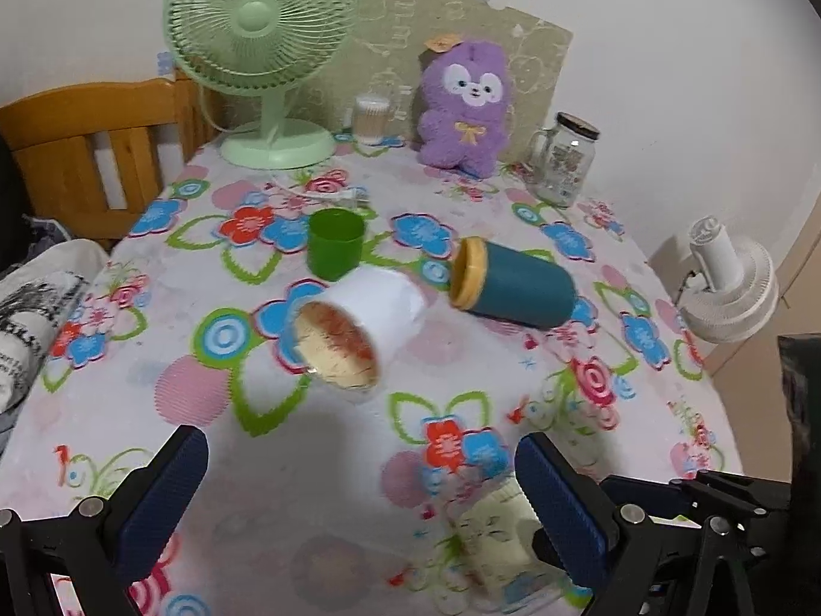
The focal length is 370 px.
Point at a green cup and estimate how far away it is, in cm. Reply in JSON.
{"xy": [336, 243], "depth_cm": 29.4}
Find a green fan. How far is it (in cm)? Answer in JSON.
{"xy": [262, 47], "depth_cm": 30.5}
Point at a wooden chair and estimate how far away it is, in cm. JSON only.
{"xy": [64, 172], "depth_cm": 55.9}
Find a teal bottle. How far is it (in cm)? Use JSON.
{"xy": [515, 289], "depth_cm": 28.4}
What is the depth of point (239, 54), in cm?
30.7
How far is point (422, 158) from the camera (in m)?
0.52
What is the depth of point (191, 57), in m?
0.31
